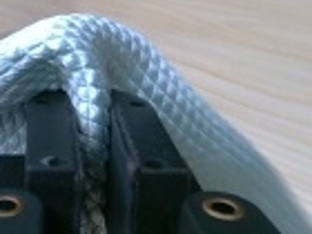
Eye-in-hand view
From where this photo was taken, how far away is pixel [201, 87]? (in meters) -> Around 0.329 m.
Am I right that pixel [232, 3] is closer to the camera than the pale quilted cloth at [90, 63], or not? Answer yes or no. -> no
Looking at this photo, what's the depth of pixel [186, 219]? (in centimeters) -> 7.0 cm or so.
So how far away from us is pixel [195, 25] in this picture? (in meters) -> I'd estimate 0.376 m.
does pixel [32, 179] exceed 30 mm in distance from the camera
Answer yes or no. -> yes
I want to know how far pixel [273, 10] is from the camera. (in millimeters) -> 373 mm or so.
